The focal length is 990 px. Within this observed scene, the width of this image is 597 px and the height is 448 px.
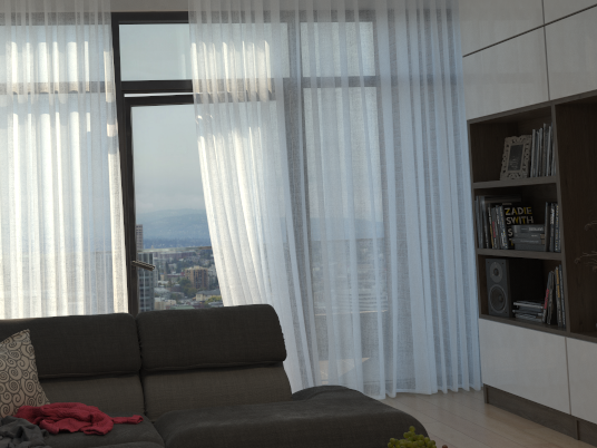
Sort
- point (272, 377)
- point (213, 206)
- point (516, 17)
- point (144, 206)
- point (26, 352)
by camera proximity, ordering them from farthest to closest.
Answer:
point (144, 206) → point (213, 206) → point (516, 17) → point (272, 377) → point (26, 352)

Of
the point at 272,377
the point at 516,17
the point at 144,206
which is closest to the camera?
the point at 272,377

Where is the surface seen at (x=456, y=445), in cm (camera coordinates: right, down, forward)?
(77, 109, 511)

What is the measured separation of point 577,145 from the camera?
5.16m

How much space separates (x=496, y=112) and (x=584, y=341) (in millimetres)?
1417

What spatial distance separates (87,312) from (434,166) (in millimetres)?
2421

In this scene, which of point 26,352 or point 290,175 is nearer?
point 26,352

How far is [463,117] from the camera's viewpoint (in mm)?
6460

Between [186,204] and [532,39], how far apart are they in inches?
95.3

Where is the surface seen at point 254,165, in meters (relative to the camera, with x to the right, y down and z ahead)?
(-0.27, -0.36, 6.12)

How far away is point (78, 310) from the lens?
5970mm

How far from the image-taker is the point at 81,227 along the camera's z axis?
5.84 m

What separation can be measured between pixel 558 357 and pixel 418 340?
1275mm

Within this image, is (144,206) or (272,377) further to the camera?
(144,206)

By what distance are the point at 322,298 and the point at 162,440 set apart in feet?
8.88

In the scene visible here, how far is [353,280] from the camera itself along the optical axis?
6.28 m

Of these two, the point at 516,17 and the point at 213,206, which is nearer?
the point at 516,17

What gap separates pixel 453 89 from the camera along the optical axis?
6.56 metres

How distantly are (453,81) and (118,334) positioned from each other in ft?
10.5

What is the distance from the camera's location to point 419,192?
640 centimetres

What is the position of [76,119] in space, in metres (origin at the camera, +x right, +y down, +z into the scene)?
(-1.36, -0.64, 5.95)

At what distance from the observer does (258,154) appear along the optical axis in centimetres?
605

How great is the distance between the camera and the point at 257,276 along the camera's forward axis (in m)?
5.99
